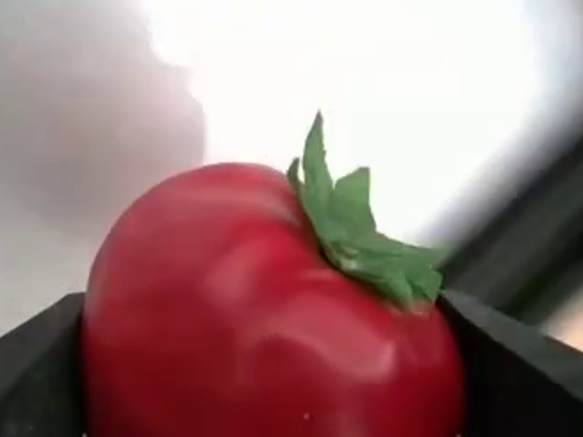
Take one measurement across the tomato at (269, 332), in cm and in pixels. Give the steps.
Actual size ~ 5.4 cm
Endpoints: (82, 345), (445, 321)
Size in pixels = sqrt((445 - 82)**2 + (345 - 321)**2) = 364 px
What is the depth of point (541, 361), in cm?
7.7
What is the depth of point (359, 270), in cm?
7.9
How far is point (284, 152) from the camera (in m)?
0.16
